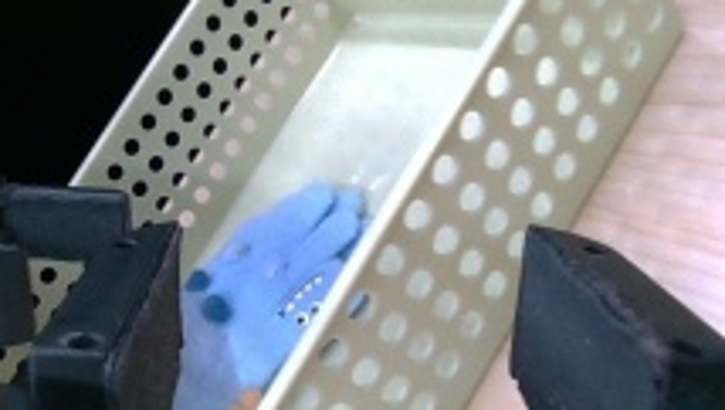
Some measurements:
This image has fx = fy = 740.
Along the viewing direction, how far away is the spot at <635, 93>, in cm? 26.3 cm from the camera.
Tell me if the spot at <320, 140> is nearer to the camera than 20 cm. No.
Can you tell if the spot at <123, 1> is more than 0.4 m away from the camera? Yes.
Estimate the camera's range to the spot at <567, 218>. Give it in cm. About 25.6 cm.
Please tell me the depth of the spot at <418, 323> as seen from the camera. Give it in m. Roughly 0.221 m.
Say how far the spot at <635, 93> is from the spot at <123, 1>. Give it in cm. It's about 74.0 cm.
